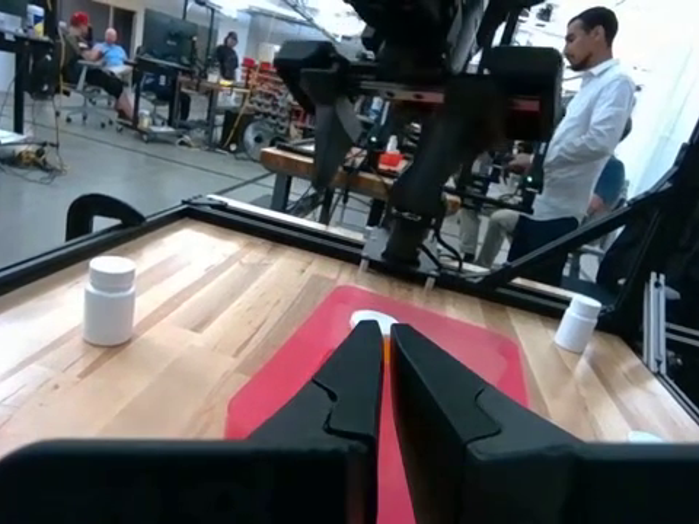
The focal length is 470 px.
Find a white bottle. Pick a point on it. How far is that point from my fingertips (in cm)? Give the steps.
Where the fingertips would meet: at (391, 349), depth ≈ 11.0 cm
White bottle: at (112, 270), depth ≈ 39.2 cm
Forward = object depth − fingertip depth = 39.2 − 11.0 = 28.2 cm
Right of the fingertips ≈ -20.6 cm
Down from the fingertips ≈ -1.6 cm
Distance = √(forward² + right² + down²) = √(28.2² + (-20.6)² + (-1.6)²) = 35.0 cm
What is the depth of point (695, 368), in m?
0.714
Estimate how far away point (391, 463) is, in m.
0.351
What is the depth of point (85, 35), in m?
4.218
